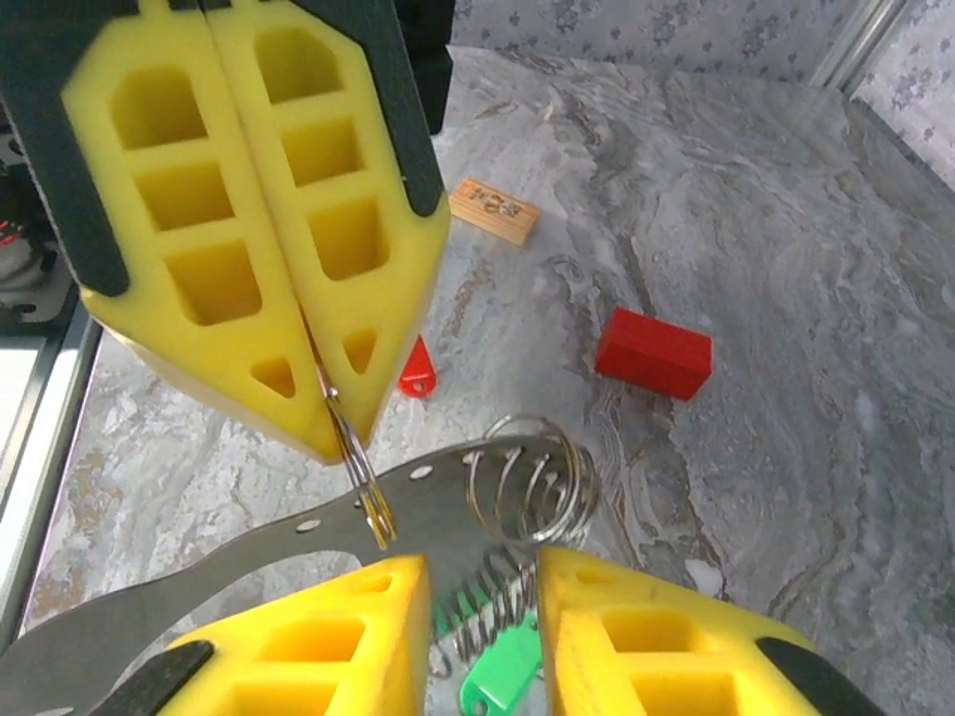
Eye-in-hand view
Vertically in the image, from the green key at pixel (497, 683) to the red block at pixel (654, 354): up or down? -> up
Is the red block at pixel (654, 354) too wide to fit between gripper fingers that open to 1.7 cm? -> yes
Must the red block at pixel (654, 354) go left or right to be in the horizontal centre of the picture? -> left
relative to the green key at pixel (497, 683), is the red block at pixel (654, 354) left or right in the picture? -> right
